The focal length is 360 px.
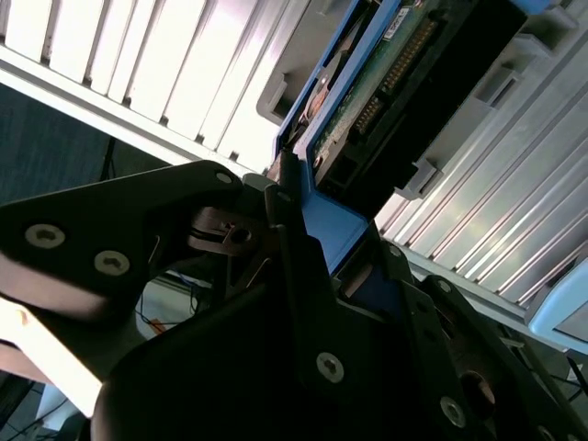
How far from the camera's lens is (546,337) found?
0.482 meters

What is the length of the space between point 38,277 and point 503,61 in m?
0.399

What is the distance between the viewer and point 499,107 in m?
0.342

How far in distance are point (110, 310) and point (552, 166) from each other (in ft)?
1.557

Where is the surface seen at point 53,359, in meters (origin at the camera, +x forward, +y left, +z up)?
(0.066, 0.044, -0.026)

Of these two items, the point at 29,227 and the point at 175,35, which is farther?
the point at 175,35

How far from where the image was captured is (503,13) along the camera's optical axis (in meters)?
0.102

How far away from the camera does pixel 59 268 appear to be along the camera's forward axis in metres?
0.064

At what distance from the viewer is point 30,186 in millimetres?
1306

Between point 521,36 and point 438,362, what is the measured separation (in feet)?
1.115

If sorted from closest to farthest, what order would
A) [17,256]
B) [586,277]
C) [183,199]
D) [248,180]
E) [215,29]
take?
[17,256], [183,199], [248,180], [215,29], [586,277]

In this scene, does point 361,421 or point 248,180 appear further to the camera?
point 248,180

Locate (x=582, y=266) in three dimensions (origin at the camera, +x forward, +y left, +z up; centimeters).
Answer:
(42.5, -34.1, -5.7)

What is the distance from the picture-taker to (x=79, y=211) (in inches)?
2.99

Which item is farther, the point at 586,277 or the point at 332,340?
the point at 586,277

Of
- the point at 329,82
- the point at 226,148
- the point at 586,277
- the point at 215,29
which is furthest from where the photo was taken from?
the point at 586,277

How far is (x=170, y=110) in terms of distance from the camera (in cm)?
37.1

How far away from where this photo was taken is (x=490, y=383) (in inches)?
3.83

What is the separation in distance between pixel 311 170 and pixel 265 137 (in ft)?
0.831

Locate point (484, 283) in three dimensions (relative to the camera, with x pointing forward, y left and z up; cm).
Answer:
(48.6, -25.8, -8.8)

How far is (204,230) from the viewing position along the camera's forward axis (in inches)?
4.11

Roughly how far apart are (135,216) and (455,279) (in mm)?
481

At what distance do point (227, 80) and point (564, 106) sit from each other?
0.345 m
